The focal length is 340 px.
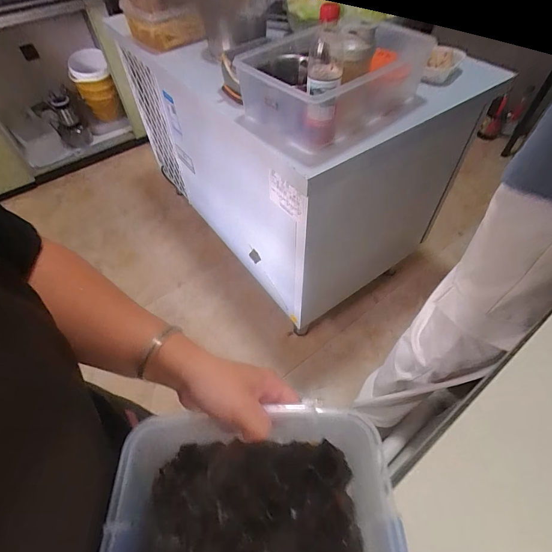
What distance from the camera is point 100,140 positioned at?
2.033 metres

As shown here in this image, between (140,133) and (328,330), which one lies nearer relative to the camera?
(328,330)

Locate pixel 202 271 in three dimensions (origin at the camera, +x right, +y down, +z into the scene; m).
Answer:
(-0.336, -0.022, 1.536)

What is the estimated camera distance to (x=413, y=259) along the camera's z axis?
1.529 m

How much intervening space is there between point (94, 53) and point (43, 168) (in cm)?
74.2

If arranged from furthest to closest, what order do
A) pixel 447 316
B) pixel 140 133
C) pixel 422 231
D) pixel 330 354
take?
pixel 140 133
pixel 330 354
pixel 422 231
pixel 447 316

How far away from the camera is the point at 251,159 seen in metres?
0.860

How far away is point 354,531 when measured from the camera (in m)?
0.288

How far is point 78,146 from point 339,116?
2003mm

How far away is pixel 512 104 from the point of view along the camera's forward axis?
169.4cm

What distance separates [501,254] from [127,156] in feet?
6.769

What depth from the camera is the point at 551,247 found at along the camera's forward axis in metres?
0.526

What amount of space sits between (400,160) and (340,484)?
0.680 m

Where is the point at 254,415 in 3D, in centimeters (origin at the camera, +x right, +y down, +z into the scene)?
(-1.6, 10.9, 26.5)

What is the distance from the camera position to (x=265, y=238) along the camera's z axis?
105.6cm

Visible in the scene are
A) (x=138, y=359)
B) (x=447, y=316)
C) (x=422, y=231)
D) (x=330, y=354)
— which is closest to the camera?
(x=138, y=359)

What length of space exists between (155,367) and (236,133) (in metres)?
0.694

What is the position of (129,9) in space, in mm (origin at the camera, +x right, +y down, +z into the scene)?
(-538, -979, 1234)

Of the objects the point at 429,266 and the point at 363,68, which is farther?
the point at 429,266

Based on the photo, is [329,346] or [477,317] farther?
[329,346]

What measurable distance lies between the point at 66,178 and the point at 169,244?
93.9cm

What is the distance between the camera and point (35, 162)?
6.737 ft

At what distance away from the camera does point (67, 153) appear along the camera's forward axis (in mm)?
2110
